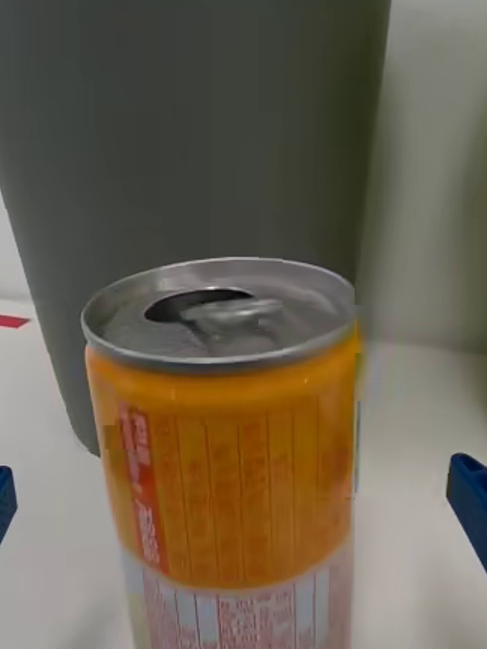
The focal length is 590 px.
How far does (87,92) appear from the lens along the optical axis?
189mm

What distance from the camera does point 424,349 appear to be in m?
0.389

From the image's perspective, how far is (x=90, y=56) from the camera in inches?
7.19

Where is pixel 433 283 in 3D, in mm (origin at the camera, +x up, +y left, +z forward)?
(27, -122, 378)

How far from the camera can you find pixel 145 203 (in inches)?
8.20

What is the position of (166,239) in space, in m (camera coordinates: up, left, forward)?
(0.031, 0.028, 0.215)

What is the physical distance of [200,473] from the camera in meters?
0.097

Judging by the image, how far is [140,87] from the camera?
186 millimetres

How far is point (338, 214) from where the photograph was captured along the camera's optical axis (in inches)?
9.71

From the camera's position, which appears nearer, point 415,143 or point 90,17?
point 90,17

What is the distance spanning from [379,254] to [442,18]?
0.139 meters

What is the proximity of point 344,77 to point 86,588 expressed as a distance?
0.692 ft

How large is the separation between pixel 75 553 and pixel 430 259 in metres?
0.266

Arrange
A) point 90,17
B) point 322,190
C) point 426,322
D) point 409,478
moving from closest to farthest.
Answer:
point 90,17
point 322,190
point 409,478
point 426,322

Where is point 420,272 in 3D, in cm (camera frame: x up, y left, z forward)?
(3.3, -11.3, 37.8)

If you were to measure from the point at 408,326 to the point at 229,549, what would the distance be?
0.314 m

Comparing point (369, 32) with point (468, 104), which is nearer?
point (369, 32)

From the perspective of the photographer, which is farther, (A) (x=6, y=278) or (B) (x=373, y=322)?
(A) (x=6, y=278)

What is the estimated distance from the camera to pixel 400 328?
1.298ft

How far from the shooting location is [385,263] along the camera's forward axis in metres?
0.381

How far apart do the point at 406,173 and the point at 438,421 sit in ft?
0.486

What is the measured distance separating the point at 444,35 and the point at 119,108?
0.699 ft

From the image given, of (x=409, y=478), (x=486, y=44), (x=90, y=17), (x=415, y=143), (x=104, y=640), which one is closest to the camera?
(x=90, y=17)
